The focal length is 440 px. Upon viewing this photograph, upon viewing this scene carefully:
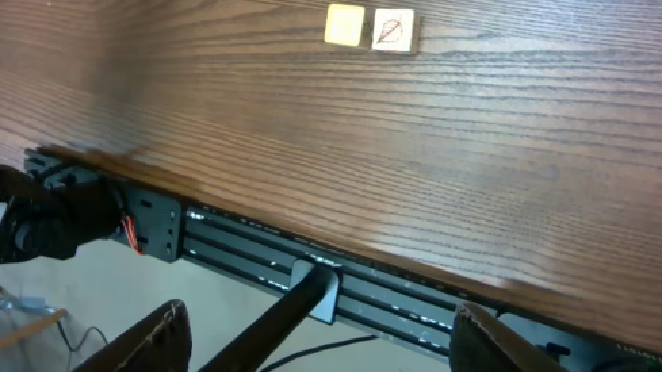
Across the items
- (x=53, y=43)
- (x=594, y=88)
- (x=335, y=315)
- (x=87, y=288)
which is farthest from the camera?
(x=87, y=288)

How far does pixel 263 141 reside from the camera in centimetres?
42.1

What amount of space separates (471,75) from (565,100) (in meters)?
0.069

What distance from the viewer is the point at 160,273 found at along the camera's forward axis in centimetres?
157.6

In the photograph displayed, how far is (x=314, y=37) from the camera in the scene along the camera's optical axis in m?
0.383

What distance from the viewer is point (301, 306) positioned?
35.1 cm

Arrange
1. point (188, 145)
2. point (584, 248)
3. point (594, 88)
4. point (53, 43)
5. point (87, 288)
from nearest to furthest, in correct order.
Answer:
point (594, 88) → point (584, 248) → point (188, 145) → point (53, 43) → point (87, 288)

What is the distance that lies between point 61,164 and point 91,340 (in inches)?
62.38

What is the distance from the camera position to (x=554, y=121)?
32.6 centimetres

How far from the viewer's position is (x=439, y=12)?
0.341 m

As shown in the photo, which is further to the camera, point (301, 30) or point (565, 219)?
point (301, 30)

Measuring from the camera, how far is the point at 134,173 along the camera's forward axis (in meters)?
0.490

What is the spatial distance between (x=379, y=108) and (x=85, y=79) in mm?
352

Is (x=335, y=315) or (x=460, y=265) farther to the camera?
(x=335, y=315)

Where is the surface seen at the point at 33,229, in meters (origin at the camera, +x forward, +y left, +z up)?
(0.358, 0.248, -0.036)

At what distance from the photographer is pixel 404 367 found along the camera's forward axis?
1.313 m

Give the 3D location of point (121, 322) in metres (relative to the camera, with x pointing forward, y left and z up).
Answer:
(1.702, 0.816, -0.530)

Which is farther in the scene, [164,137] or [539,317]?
[164,137]

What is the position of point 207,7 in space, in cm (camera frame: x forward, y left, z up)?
(41.7, 12.1, 17.5)

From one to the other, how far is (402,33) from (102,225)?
0.345 m

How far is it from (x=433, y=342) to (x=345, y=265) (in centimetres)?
9.6

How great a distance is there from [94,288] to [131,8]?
1.585 m

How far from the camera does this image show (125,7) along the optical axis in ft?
1.489
